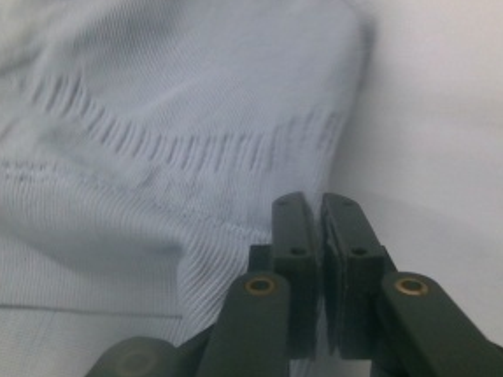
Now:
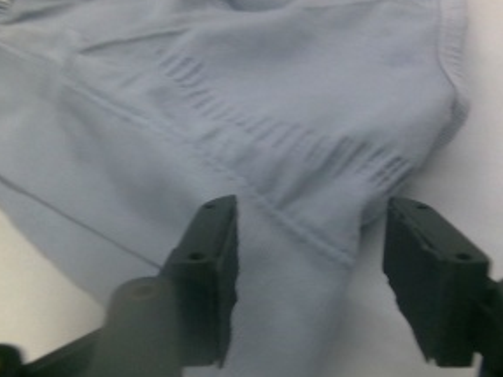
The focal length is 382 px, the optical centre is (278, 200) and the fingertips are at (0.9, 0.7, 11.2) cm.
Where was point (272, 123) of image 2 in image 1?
[202, 143]
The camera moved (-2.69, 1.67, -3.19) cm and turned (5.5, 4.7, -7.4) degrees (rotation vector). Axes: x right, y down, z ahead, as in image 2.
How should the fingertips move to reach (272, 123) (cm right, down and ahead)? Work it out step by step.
In image 1: (202, 143)
Lens distortion: small
With the camera's turn undone = (202, 143) rotated by (-5.5, -4.7, 7.4) degrees = (176, 168)
Disparity in x = 176 − 272 = -96 px
Pixels from centre = 176 − 278 = -102 px
Depth = (focal length × move right − pixels from centre × move ahead) / disparity = (382 × (-2.69) − (-102) × (-3.19)) / (-96) = (-1027.58 − 325.38) / (-96) = -1352.96 / (-96) = 14.1 cm
Right of the camera = (x − centre x) × depth / focal length = (272 − 278) × 14.1 / 382 = -0.2 cm
Down from the camera = (y − centre y) × depth / focal length = (123 − 200) × 14.1 / 382 = -2.8 cm
Offset = (right, down, depth) − fingertips = (-0.2, -2.8, 14.1) − (0.9, 0.7, 11.2) = (-1.1, -3.5, 2.9) cm
Between the fingers? no
